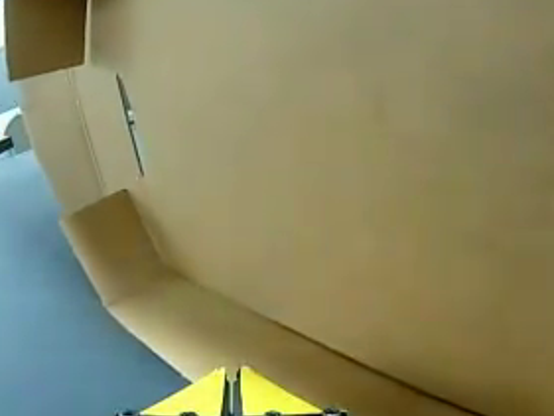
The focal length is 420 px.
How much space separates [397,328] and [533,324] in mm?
37

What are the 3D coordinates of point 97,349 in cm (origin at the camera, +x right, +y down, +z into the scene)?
(-6.7, 5.3, 13.9)

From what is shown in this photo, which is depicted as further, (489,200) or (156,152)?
(156,152)

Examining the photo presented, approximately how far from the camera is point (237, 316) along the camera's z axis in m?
0.143

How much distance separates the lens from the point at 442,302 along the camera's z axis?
0.093m

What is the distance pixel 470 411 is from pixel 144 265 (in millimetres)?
143

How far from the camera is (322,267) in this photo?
11.6 centimetres

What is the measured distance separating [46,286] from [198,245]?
0.097 meters

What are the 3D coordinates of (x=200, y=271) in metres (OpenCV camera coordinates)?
(-0.031, 0.025, 0.164)

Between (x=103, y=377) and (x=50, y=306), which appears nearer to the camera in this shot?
(x=103, y=377)

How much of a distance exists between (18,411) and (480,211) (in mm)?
151

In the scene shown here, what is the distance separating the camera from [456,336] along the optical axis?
0.303ft

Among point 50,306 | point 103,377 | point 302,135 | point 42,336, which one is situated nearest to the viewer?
point 302,135

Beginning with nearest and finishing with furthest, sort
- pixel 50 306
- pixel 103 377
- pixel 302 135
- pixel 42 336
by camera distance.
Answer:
pixel 302 135 → pixel 103 377 → pixel 42 336 → pixel 50 306

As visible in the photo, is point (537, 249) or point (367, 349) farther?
point (367, 349)

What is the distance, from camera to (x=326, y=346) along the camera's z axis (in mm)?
121

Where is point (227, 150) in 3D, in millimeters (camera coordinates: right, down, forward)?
(-15, -18, 125)

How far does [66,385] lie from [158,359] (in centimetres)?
3.6

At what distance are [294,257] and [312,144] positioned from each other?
0.118ft

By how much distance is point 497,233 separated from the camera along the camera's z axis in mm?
78

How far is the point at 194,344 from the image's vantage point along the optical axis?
13.2 cm

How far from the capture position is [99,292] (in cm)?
16.4

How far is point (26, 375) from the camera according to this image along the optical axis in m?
0.127
